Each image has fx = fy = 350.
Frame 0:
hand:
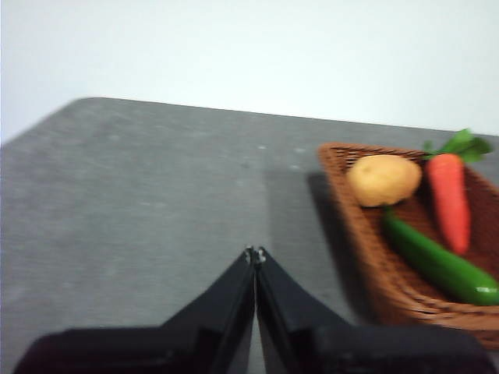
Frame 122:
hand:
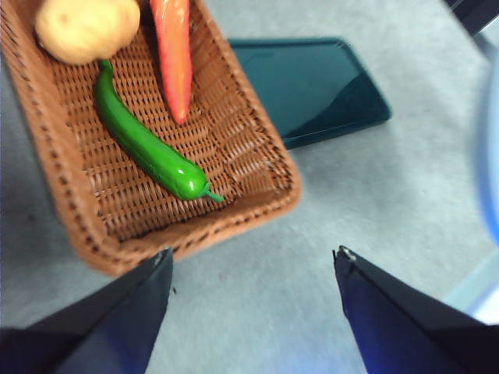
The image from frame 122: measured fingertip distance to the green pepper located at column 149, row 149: 0.195 meters
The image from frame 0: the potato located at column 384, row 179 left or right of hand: right
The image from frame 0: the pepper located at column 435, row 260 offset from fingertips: right 0.158 meters, down 0.097 meters, forward 0.155 meters
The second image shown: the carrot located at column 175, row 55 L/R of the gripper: left
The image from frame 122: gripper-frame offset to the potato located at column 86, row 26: left 0.140 meters, up 0.094 meters, forward 0.209 meters
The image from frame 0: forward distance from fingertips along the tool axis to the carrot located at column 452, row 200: 0.247 meters
